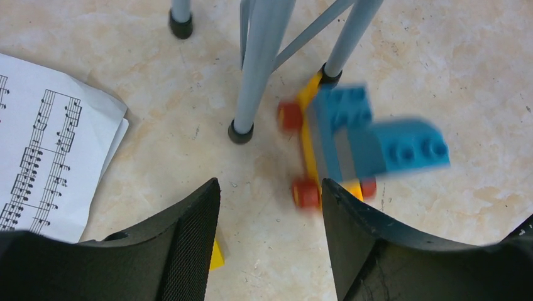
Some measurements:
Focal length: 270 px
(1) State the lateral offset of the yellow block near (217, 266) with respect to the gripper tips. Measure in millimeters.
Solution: left: 40 mm
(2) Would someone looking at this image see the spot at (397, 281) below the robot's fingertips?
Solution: yes
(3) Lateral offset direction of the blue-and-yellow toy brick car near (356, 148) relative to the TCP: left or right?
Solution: right
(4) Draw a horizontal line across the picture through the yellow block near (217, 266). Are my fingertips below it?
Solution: no
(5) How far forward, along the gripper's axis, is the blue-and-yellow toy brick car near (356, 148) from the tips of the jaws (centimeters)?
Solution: 1.0 cm
